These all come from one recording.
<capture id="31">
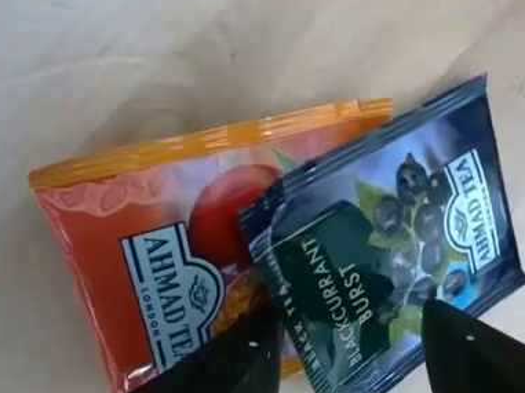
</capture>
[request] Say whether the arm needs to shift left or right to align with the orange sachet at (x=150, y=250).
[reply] Left
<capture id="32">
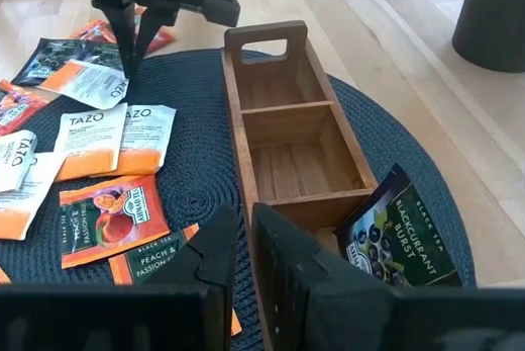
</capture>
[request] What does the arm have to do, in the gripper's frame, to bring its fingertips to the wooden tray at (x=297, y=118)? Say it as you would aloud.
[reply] Right by five centimetres, up by zero centimetres, forward by fifteen centimetres
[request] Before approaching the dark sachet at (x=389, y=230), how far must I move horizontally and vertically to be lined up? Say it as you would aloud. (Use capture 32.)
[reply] Right by eight centimetres, down by three centimetres
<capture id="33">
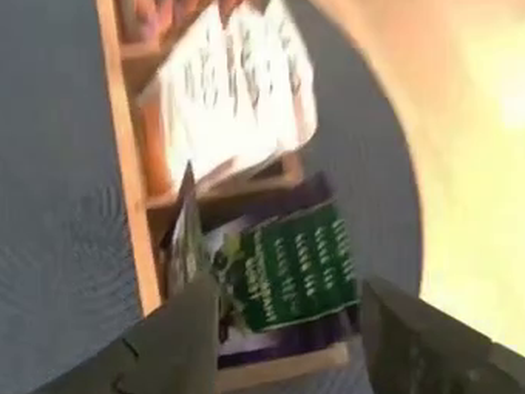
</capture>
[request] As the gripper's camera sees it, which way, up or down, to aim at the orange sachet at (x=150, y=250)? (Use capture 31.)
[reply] Up
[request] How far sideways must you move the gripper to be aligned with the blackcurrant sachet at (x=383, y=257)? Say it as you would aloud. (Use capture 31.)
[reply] Right by one centimetre
